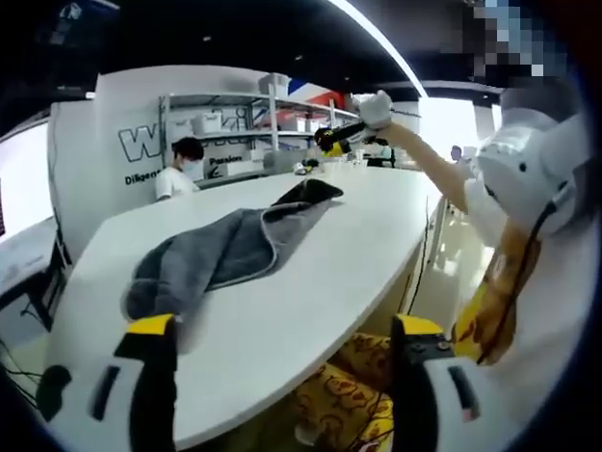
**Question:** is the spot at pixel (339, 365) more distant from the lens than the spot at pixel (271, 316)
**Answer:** Yes

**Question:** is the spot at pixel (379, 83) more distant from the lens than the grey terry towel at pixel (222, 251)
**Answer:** Yes

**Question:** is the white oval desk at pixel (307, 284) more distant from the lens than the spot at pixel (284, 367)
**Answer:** Yes

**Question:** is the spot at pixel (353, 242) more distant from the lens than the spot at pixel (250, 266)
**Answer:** Yes

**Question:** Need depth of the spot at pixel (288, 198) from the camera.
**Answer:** About 56.6 cm

